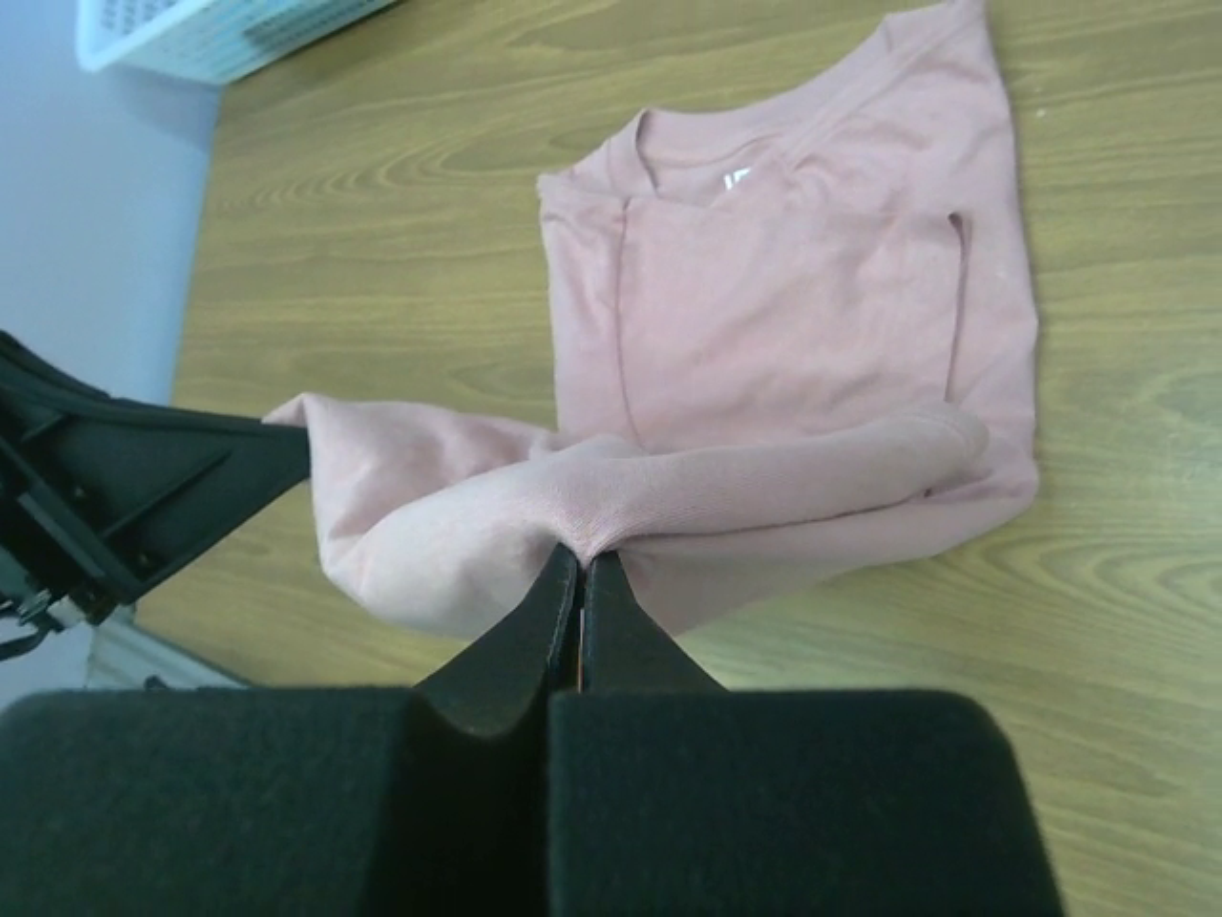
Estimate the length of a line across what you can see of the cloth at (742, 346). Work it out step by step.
Actual size ~ 29.8 cm
Edges: (316, 501), (1023, 244)
Size in the image = sqrt((1023 - 316)**2 + (501 - 244)**2) = 752 px
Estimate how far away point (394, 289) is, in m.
0.526
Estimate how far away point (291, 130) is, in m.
0.615
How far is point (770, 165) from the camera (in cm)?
37.1
